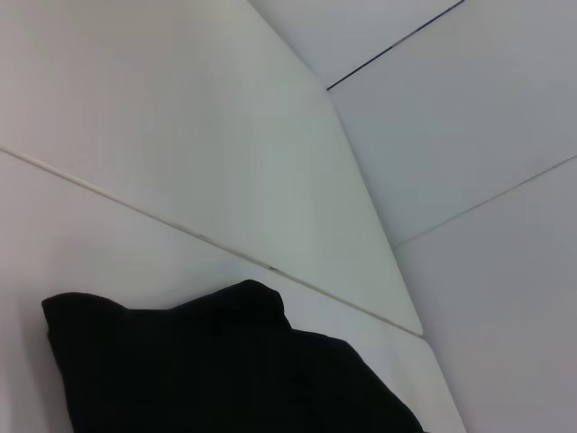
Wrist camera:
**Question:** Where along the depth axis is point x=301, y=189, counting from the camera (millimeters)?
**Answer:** I'd say 727 millimeters.

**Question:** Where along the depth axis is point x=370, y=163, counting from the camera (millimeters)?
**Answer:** I'd say 1067 millimeters.

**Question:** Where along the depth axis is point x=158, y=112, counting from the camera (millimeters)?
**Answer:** I'd say 497 millimeters.

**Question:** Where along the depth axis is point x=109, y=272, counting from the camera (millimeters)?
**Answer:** I'd say 346 millimeters.

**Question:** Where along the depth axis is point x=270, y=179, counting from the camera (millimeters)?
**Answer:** I'd say 650 millimeters.

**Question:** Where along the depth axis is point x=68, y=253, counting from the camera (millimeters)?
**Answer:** I'd say 326 millimeters.

